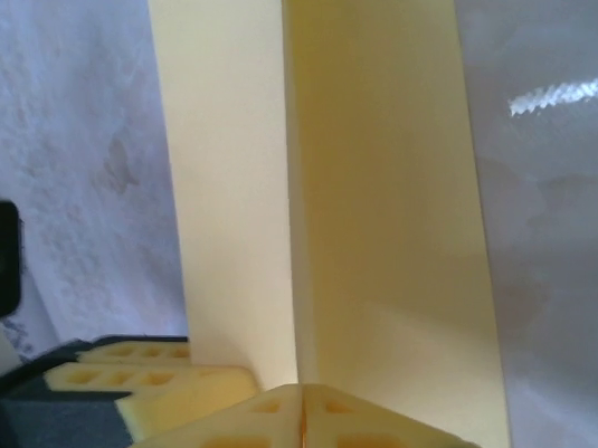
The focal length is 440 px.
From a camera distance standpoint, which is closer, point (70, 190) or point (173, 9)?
point (173, 9)

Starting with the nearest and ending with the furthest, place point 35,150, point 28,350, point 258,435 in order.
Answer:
point 258,435, point 35,150, point 28,350

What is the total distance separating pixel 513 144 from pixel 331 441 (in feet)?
0.20

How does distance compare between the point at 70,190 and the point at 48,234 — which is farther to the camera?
the point at 48,234

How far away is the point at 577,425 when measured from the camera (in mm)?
87

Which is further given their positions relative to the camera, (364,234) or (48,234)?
(48,234)

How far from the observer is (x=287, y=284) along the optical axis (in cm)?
11.0

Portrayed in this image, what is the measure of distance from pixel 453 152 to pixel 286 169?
0.04 metres

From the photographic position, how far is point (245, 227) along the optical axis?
0.372ft

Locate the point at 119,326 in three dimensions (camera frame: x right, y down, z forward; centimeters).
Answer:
(-14.1, 8.1, 34.2)

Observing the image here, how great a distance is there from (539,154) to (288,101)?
0.176ft

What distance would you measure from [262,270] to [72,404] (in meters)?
0.06

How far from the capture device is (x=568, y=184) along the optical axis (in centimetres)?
7.6

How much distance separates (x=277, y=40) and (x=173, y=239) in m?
0.13

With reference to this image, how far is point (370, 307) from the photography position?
107 millimetres

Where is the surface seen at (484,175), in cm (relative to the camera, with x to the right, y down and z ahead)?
(3.7, -0.9, 8.7)

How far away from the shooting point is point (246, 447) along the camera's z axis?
69 mm

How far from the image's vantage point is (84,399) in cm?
10.7

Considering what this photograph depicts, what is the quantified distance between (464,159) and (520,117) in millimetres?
13

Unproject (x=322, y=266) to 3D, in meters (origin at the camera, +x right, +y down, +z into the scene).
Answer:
(0.006, 0.011, 0.111)

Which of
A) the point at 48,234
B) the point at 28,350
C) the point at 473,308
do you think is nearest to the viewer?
the point at 473,308

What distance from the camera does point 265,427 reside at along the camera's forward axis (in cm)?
7.0

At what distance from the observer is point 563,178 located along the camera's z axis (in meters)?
0.08
